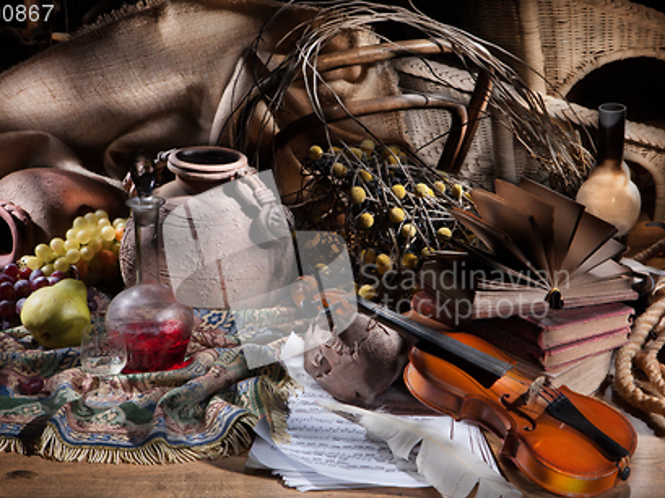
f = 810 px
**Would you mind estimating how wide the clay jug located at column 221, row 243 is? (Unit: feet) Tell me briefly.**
0.9 ft, roughly.

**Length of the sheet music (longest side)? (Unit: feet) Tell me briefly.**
About 1.0 ft.

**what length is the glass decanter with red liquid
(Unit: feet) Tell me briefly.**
Roughly 0.8 ft at its longest.

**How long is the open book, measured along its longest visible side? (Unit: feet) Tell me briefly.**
I'd put the open book at 0.9 ft.

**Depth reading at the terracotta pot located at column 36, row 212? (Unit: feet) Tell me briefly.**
About 4.9 ft.

